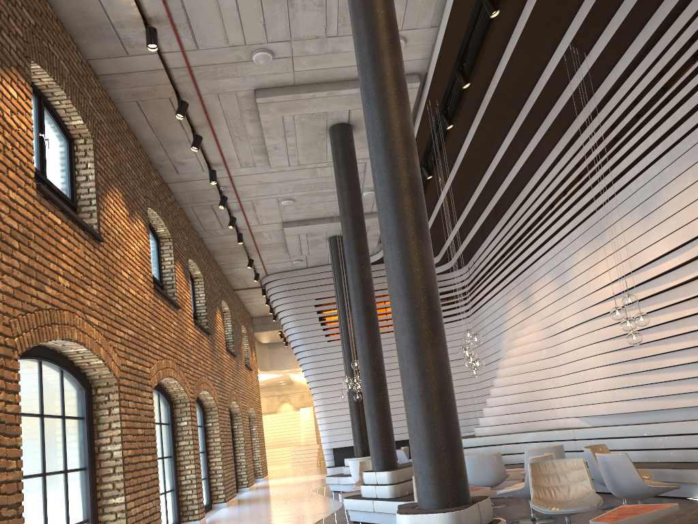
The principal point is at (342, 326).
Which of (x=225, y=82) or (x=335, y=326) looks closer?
(x=225, y=82)

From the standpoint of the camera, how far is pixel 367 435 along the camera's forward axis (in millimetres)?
13843

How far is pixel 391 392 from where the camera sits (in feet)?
55.6

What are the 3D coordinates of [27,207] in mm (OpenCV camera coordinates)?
(-2776, -1059, 5307)

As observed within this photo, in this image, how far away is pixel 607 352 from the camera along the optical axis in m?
8.95

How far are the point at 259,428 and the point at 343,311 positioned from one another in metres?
9.07

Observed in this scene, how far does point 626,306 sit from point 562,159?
373 centimetres

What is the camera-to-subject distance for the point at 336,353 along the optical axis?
1736 cm

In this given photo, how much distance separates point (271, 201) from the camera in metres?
12.4

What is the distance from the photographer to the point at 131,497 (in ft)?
23.4

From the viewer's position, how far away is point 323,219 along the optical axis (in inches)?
540

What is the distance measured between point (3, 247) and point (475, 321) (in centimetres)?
1246

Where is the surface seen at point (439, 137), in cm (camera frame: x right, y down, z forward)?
(168, -327, 1039)

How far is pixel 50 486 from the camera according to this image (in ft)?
19.5

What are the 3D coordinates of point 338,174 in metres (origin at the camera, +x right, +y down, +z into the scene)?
(-0.06, -2.35, 9.25)

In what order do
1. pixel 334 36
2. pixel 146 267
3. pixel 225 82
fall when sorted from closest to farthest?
pixel 334 36 < pixel 225 82 < pixel 146 267

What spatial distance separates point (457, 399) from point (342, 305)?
4517 mm

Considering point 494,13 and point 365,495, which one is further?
point 365,495

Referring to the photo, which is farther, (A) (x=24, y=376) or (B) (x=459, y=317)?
(B) (x=459, y=317)

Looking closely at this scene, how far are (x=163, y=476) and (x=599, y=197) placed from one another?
7976mm

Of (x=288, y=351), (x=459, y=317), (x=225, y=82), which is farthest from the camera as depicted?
(x=288, y=351)

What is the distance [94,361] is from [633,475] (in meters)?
5.83

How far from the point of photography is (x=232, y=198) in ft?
39.5
